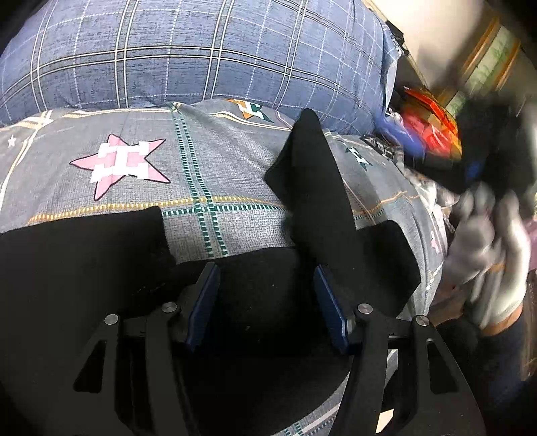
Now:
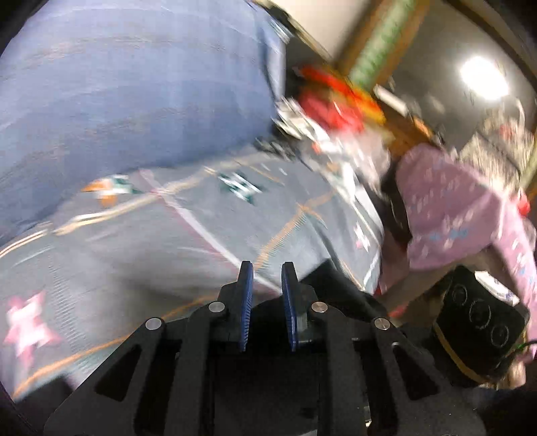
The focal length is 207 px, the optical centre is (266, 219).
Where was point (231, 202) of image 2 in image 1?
[351, 162]
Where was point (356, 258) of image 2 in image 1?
[431, 253]
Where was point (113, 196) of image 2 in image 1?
[250, 114]
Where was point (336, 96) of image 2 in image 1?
[434, 119]
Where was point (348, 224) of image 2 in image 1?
[428, 223]
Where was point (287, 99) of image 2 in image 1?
[392, 109]
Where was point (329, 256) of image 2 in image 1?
[416, 235]
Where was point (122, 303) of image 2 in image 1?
[259, 178]
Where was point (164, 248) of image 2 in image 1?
hidden
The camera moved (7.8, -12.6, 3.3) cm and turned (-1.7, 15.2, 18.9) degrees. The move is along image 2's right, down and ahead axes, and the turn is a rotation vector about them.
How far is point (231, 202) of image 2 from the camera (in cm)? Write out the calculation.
In image 1: (351, 162)
Lens distortion: too large to triangulate
Estimated depth ≈ 35.7 cm
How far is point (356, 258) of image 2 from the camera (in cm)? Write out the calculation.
In image 1: (431, 253)
Lens distortion: too large to triangulate
Estimated depth ≈ 40.1 cm
